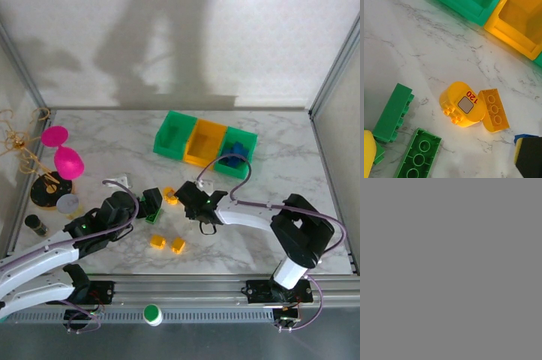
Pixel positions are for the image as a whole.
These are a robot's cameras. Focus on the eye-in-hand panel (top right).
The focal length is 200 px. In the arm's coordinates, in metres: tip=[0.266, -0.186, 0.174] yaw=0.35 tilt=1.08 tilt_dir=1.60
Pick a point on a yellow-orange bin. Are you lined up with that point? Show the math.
Yellow-orange bin: pixel (511, 37)
Going straight down, the gripper lands at: (403, 162)
Offset right in the picture ≈ 0.153 m
Offset up in the picture ≈ 0.220 m
Picture right, in the arm's axes = (cos(yaw), sin(yaw)) = (cos(0.35), sin(0.35)) = (0.939, 0.343)
Picture up, in the arm's axes = (-sin(yaw), cos(yaw)) = (-0.343, 0.939)
Move = offset right · picture right + offset up · picture up = 0.153 · (0.939, 0.343) + 0.220 · (-0.343, 0.939) = (0.068, 0.259) m
Target = tip + move = (0.266, -0.186) + (0.068, 0.259) = (0.334, 0.073) m
Distance to move = √(0.068² + 0.259²) = 0.268 m
Lined up (within 0.02 m)? 0.268 ≥ 0.02, so no
